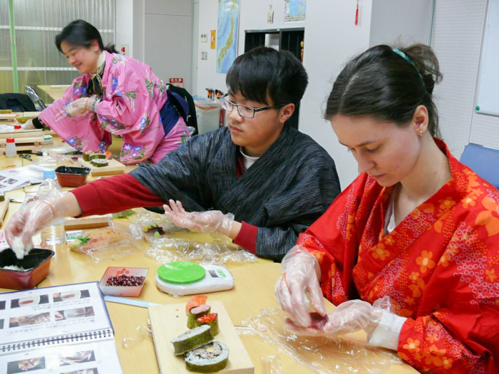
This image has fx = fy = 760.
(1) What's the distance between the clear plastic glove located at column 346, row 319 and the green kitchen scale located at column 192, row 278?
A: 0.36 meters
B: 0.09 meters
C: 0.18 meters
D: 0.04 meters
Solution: A: 0.36 meters
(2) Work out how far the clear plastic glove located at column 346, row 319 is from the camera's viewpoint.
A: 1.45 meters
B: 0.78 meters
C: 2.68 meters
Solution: A: 1.45 meters
